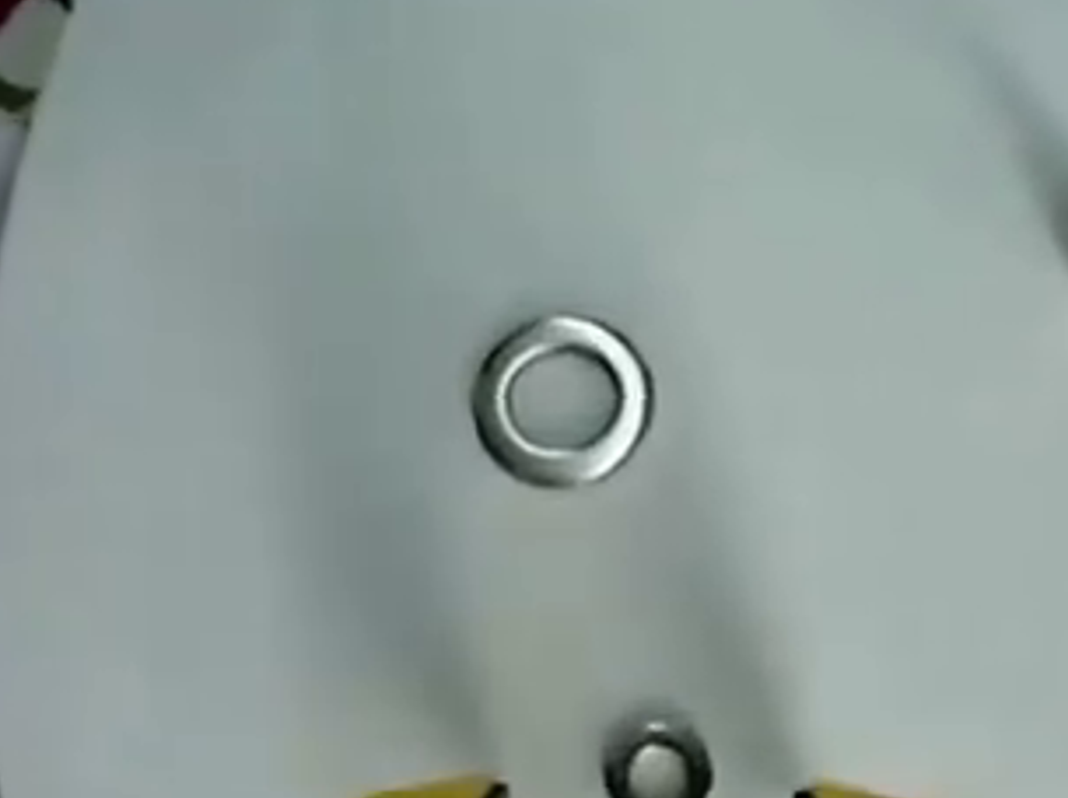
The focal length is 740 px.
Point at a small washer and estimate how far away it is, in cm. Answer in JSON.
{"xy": [565, 334], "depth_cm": 14.7}
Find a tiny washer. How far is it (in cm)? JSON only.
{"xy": [656, 736], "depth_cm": 12.6}
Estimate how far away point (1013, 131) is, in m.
0.164
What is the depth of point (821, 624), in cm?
13.1
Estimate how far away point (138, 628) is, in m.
0.133
